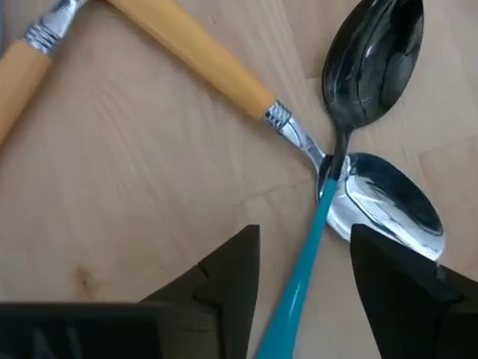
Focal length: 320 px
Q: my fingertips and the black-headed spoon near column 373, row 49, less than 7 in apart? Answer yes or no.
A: yes
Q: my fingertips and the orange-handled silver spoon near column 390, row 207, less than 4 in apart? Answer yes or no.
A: yes
